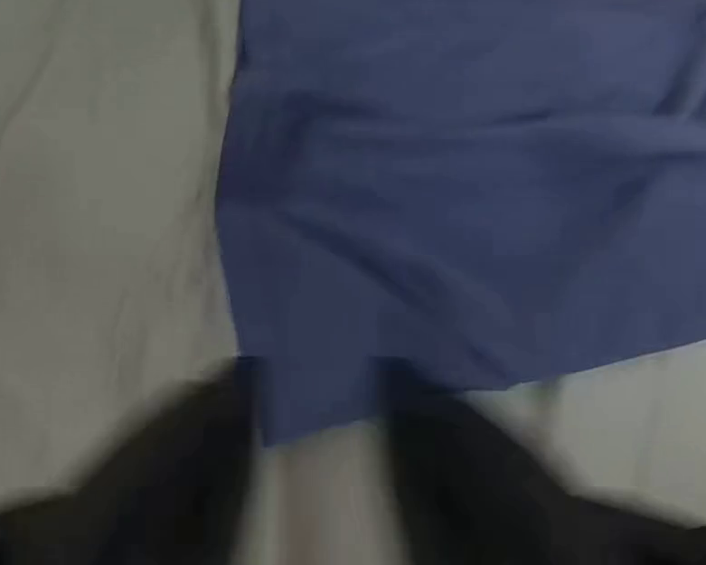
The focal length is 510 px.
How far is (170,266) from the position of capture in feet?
0.72

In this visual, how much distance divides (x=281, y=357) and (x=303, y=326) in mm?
16

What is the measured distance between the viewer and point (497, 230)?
0.25m

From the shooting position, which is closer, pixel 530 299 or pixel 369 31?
pixel 530 299

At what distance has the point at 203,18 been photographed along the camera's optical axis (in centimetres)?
26.7

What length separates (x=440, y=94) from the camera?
282 mm

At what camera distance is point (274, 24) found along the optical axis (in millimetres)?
275

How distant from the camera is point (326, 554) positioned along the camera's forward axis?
0.634ft

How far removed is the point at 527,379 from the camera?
0.747 ft

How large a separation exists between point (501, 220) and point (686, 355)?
0.445 feet

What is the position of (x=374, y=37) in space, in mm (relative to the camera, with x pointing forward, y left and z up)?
(287, -15, 148)

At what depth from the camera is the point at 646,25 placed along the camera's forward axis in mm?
362

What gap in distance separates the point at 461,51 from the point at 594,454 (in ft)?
0.80

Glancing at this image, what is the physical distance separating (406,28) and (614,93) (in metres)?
0.16

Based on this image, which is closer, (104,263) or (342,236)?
(104,263)

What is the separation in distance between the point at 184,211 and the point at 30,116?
10.4 cm

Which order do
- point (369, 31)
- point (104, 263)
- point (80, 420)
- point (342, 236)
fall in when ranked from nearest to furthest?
point (80, 420) < point (104, 263) < point (342, 236) < point (369, 31)

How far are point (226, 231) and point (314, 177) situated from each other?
0.168 ft

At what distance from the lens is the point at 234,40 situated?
26.6 cm

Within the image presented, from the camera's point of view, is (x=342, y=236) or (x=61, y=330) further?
(x=342, y=236)

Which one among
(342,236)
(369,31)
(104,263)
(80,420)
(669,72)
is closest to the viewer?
(80,420)

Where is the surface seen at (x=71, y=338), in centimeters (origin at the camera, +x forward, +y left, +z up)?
(19.8, 11.7, -2.9)

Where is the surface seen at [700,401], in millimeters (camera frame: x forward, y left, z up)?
(246, -190, -78)
